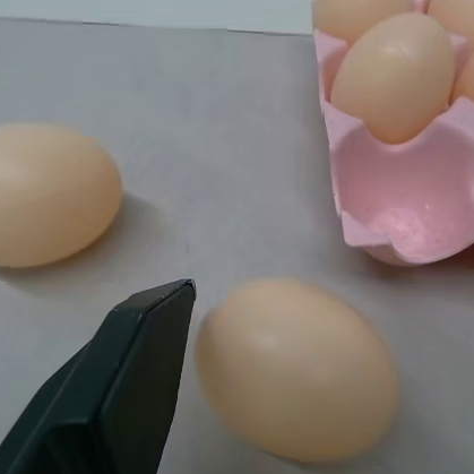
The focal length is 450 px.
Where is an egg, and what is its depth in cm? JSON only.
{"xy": [298, 373], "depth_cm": 8.9}
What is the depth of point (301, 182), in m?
0.16
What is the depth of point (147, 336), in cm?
7.4
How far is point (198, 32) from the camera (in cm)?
20.9
